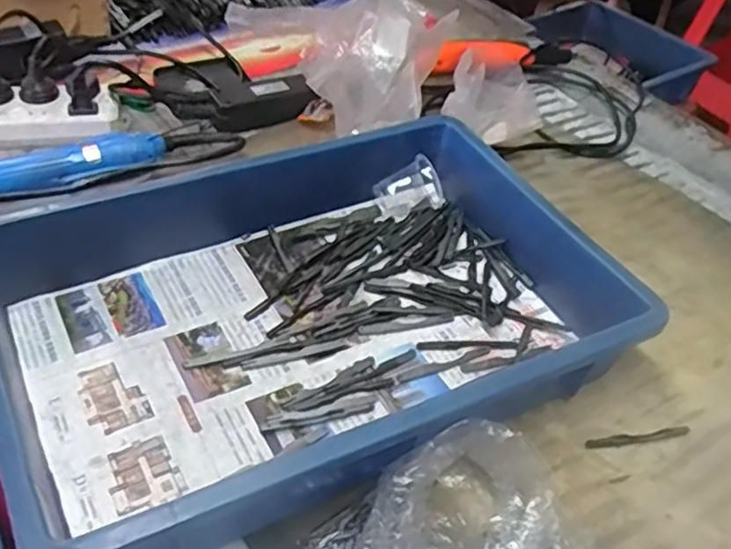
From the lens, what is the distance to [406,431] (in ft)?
1.321

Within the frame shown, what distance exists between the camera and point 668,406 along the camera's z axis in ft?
1.745

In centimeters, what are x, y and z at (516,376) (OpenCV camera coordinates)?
(9.5, 6.4, 43.6)

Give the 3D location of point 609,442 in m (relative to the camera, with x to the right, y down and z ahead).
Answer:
(0.175, 0.121, 0.501)

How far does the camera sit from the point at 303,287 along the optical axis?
0.570 meters

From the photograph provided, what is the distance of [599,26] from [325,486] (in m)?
1.149

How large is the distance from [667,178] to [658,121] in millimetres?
115

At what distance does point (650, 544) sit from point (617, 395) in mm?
118

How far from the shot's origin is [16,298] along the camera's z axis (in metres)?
0.535

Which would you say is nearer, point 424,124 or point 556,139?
point 424,124

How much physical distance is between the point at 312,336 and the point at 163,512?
0.212m

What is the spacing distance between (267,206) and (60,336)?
0.197 meters

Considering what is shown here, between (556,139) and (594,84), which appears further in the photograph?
(594,84)

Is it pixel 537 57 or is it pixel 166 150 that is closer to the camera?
pixel 166 150

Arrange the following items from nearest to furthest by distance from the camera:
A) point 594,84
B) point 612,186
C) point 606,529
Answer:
point 606,529 < point 612,186 < point 594,84

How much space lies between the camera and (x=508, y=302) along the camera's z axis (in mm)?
581

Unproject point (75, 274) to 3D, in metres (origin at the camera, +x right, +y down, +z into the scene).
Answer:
(-0.228, 0.000, 0.551)

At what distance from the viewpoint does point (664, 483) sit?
18.99 inches

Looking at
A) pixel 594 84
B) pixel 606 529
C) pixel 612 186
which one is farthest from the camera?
pixel 594 84

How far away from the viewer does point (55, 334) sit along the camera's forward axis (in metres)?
0.516

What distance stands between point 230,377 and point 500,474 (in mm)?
198

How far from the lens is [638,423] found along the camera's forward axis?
0.516 meters

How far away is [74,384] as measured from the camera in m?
0.485
